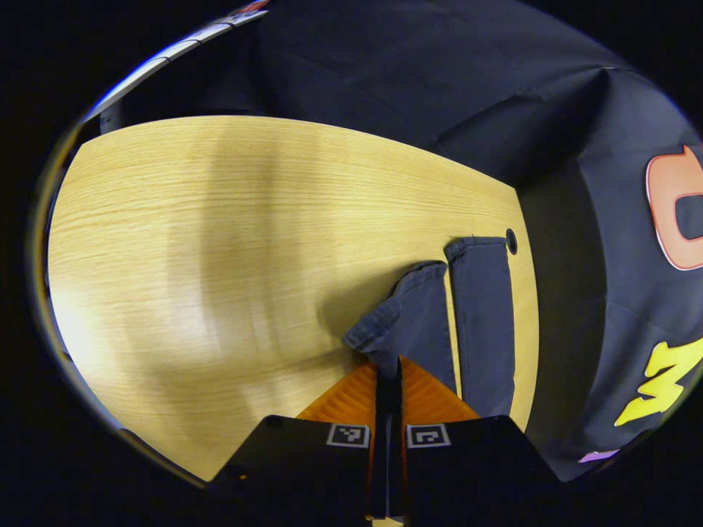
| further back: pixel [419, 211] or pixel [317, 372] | Pixel [419, 211] |
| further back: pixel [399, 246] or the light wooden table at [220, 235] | Pixel [399, 246] |
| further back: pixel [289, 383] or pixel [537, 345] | Pixel [537, 345] |
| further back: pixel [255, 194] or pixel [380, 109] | Pixel [380, 109] |
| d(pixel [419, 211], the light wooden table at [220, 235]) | 18 cm |
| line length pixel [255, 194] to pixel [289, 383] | 15 cm |
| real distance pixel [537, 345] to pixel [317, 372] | 55 cm |
